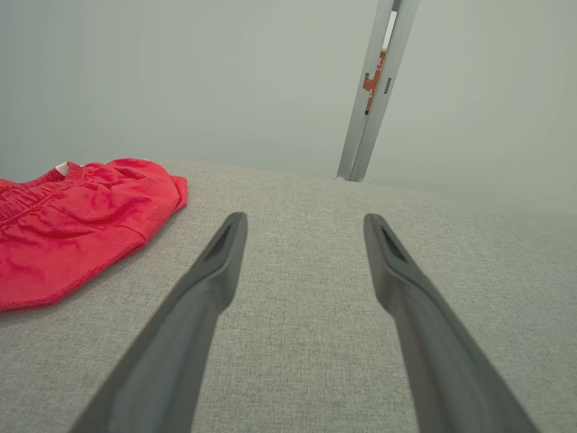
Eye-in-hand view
<question>Where along the depth axis is pixel x=338, y=203, counting from the camera? Reply in plain English.</question>
<answer>About 0.386 meters.</answer>
<question>Compared with pixel x=503, y=349, is pixel x=406, y=314 closer to the camera?</question>
<answer>Yes</answer>
<question>How much more depth does pixel x=110, y=195 have than pixel x=45, y=311? Reply in plain English.</question>
<answer>Around 0.071 meters deeper.</answer>
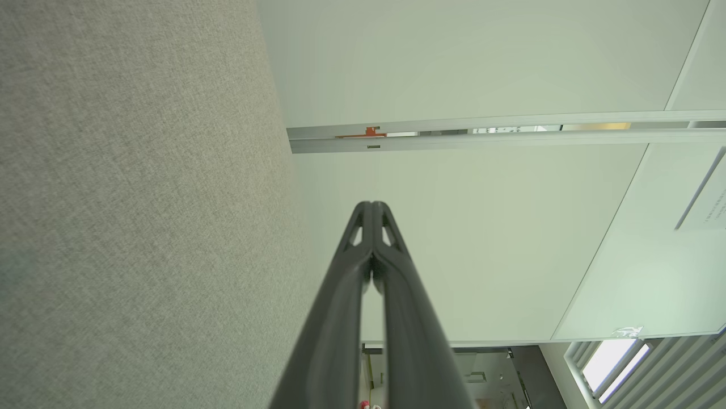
<question>Where along the depth axis is pixel x=526, y=26, counting from the camera? Reply in plain English.</question>
<answer>About 0.588 meters.</answer>
<question>Compared with pixel x=518, y=109, is pixel x=218, y=117 closer to the camera?</question>
<answer>Yes</answer>
<question>How much more depth does pixel x=275, y=311 have than pixel x=72, y=382? Reply in plain English.</question>
<answer>Around 0.211 meters deeper.</answer>
